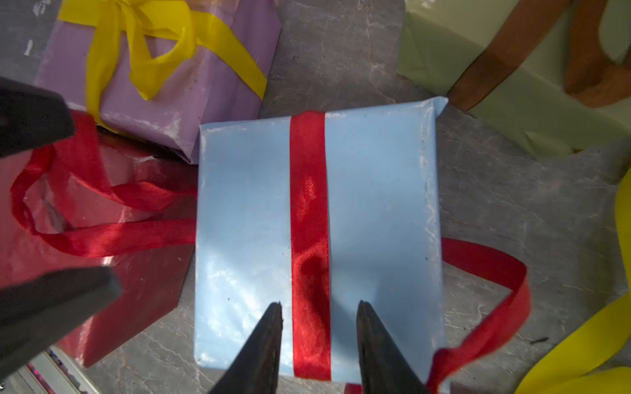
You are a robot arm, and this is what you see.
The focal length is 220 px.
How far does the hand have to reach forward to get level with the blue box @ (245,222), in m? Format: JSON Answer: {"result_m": 0.038}
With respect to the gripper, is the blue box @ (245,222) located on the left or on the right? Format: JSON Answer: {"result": "left"}
